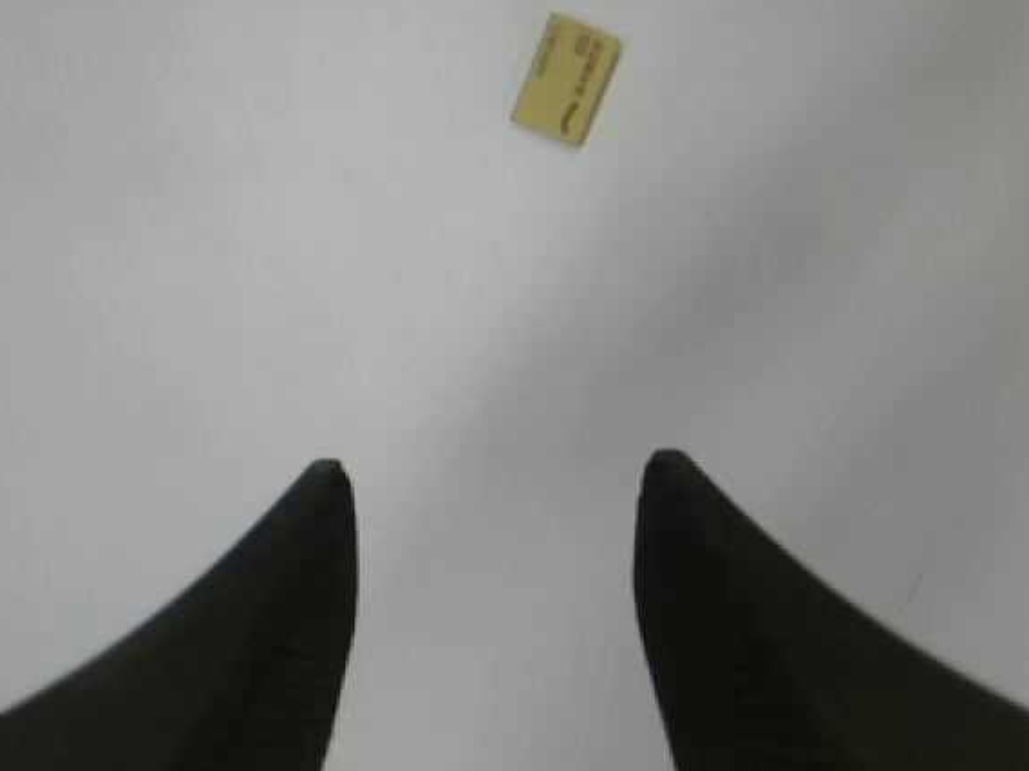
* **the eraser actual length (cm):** 3.2
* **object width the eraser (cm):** 2.2
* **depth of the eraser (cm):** 24.6
